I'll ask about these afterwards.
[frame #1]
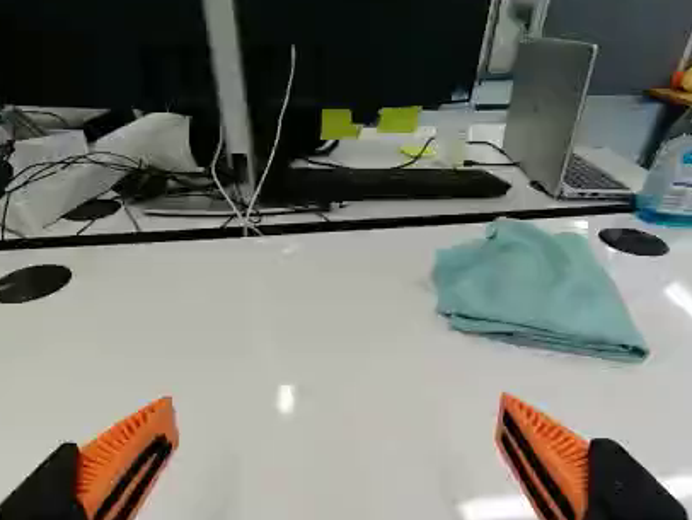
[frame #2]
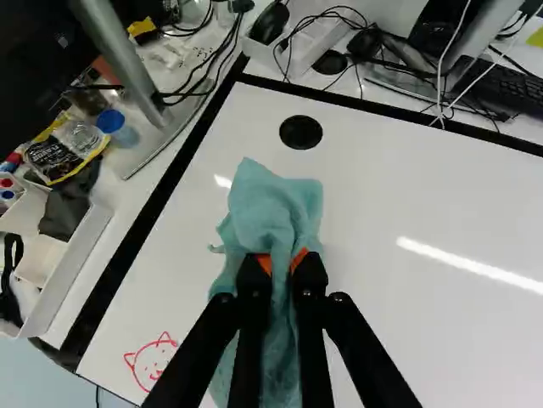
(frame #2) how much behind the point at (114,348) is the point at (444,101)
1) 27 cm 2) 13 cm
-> 2)
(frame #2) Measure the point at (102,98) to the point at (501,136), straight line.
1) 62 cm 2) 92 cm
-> 2)
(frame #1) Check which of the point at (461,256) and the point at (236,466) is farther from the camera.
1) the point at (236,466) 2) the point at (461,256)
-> 2)
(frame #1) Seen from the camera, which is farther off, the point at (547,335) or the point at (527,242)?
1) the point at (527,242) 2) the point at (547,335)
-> 1)
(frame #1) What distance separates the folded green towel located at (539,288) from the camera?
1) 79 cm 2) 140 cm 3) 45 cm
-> 3)
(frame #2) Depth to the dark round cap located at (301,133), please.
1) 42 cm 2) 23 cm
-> 1)
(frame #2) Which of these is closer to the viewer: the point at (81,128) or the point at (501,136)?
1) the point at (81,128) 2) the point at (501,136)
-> 2)
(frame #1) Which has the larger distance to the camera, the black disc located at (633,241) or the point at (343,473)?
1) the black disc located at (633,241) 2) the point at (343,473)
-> 1)
